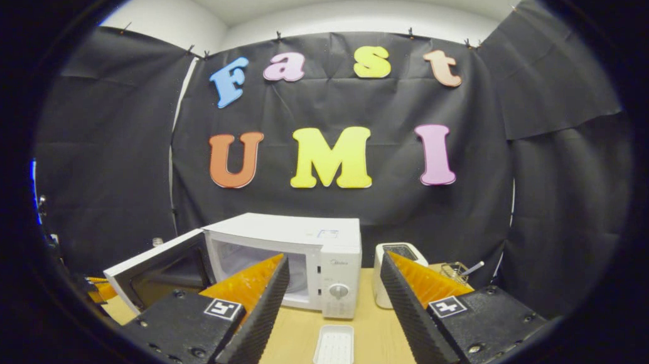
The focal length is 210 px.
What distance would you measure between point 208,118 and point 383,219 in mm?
1119

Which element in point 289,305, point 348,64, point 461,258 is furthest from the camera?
point 348,64

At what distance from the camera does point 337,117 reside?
0.895 metres

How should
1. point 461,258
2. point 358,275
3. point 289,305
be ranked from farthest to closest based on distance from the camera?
point 461,258 → point 289,305 → point 358,275

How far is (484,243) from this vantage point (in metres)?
0.710

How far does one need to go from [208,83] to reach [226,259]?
1.196 metres

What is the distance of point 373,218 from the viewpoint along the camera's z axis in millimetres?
838

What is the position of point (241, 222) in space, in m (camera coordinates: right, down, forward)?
(-0.261, 0.144, 0.582)

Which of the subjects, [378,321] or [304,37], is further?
[304,37]

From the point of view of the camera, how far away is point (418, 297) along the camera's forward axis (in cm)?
7.9

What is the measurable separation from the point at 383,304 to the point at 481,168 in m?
0.790

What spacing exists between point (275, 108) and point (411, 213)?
2.831 ft

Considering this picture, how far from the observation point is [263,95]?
0.932 m

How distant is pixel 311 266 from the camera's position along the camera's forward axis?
1.343 ft

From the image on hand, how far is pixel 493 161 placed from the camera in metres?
0.710

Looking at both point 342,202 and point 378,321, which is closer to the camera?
point 378,321

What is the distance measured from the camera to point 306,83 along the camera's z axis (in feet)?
3.022

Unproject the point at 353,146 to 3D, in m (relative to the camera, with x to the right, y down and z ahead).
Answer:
(0.130, -0.180, 0.875)

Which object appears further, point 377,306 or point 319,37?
point 319,37

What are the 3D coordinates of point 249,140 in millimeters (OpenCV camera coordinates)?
(-373, -235, 929)

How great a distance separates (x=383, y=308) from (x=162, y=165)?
122.5cm

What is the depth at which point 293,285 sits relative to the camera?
501 millimetres

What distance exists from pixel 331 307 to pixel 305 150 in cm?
72.6
